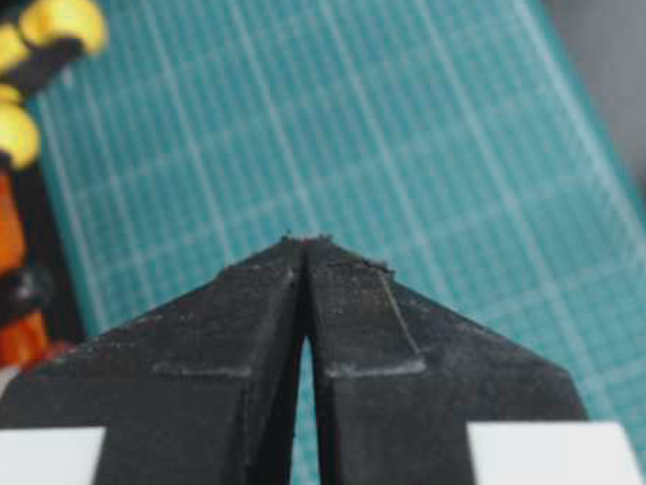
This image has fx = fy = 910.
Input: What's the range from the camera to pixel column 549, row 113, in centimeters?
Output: Its depth is about 46.6 cm.
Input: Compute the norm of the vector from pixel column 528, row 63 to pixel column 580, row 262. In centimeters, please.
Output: I get 10.9 cm.
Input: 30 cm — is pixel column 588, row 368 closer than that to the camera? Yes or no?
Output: no
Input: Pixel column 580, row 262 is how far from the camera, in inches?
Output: Pixel column 580, row 262 sits about 17.5 in away.
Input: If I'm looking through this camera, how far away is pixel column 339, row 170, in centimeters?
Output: It's about 48.6 cm away.
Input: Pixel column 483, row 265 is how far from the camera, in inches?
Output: 17.9 in from the camera.
